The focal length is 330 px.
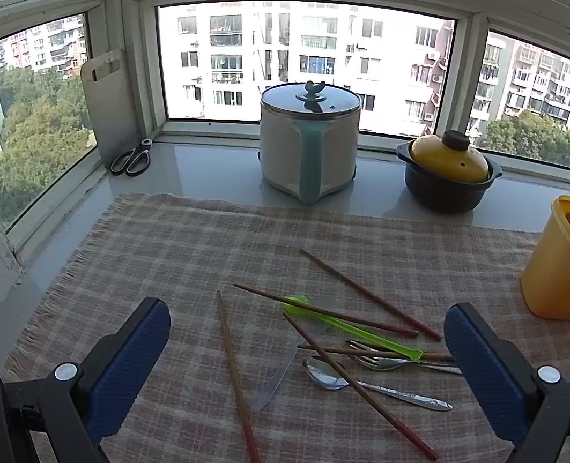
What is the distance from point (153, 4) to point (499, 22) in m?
0.70

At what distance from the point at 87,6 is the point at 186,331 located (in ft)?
2.00

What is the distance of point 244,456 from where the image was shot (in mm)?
251

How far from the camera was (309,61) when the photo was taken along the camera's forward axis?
61.0 cm

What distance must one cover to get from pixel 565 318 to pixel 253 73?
2.389ft

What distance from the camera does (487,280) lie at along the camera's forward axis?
40.1 cm

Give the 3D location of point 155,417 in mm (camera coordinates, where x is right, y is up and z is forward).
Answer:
(-131, -186, 274)

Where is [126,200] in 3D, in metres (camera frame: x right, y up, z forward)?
(-0.282, 0.051, 0.540)

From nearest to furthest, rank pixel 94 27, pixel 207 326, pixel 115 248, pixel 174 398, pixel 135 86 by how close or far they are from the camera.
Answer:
pixel 174 398 → pixel 207 326 → pixel 115 248 → pixel 94 27 → pixel 135 86

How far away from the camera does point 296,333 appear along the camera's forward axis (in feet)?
1.17

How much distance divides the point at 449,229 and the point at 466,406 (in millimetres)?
294

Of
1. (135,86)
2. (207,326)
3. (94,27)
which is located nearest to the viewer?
(207,326)

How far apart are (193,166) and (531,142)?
776 mm

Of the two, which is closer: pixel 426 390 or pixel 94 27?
pixel 426 390

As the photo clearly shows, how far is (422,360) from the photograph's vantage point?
0.32 metres

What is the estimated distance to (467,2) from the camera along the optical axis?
0.41m

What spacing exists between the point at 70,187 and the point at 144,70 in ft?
0.98

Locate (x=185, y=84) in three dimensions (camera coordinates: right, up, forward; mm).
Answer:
(-234, 333, 684)

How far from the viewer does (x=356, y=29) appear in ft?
1.79

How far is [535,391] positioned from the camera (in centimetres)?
5.7

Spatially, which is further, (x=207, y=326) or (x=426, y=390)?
(x=207, y=326)

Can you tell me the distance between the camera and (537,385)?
5.9cm

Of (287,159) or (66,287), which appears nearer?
(66,287)
